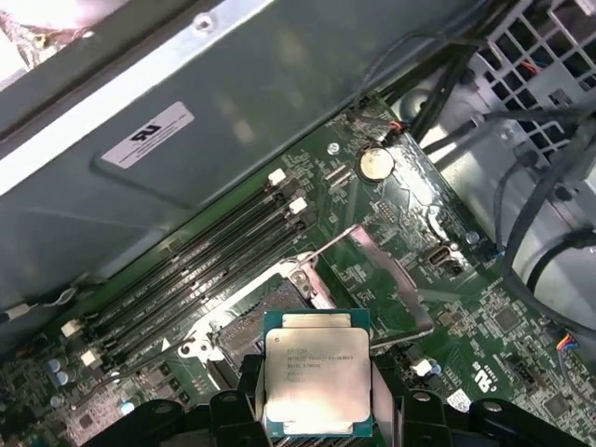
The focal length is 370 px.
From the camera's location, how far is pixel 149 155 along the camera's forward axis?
0.131 meters

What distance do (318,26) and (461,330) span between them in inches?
7.38

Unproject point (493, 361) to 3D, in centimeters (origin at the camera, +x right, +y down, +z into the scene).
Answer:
(11.9, 8.1, 22.0)

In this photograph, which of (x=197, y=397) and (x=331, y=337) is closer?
(x=331, y=337)

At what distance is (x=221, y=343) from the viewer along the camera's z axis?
0.221m

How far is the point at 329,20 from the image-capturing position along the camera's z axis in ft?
0.400

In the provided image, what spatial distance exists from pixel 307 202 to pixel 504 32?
14.4 centimetres

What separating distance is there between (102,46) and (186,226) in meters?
0.155

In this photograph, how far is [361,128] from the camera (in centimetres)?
23.1

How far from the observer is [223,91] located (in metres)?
0.123

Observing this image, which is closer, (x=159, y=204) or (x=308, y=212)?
(x=159, y=204)

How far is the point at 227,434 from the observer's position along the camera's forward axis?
0.092m

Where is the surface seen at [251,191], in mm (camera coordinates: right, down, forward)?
(-27, -22, 228)

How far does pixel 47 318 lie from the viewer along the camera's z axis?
21.9cm

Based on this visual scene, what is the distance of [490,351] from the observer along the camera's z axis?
22.1cm

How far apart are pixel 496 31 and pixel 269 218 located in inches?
6.57

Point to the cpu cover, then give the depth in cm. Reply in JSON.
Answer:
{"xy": [403, 282], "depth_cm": 22.4}

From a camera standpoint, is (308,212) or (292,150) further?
(292,150)
